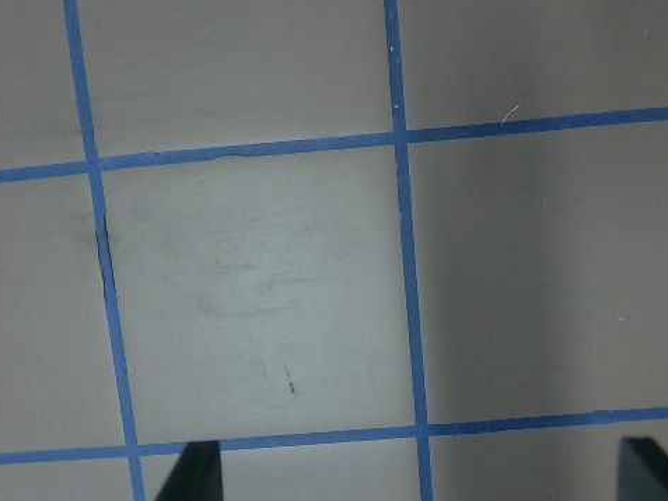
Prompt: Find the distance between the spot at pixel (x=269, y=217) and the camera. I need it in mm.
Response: Maybe 511 millimetres.

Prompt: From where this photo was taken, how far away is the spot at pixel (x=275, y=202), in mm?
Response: It's roughly 508 millimetres from the lens.

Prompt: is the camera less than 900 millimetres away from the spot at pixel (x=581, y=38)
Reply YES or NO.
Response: YES

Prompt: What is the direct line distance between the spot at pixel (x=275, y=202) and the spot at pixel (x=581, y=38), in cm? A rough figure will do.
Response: Straight line: 26 centimetres.

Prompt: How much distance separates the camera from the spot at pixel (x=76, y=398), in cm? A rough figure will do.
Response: That's 55 centimetres.

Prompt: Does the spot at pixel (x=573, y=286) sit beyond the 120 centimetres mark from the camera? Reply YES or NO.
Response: NO

